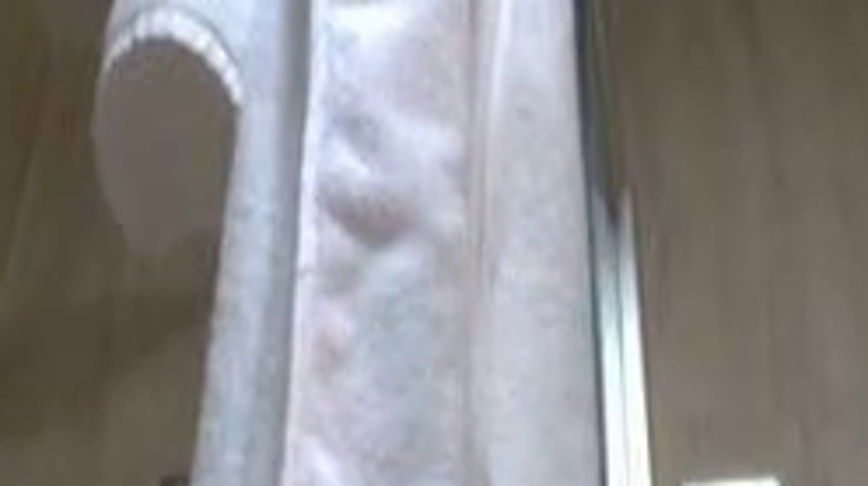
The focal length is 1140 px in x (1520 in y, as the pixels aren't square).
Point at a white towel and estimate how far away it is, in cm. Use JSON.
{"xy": [386, 169], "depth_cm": 49.1}
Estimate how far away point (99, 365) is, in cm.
148.5
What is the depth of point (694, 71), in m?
1.484
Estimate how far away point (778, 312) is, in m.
1.296
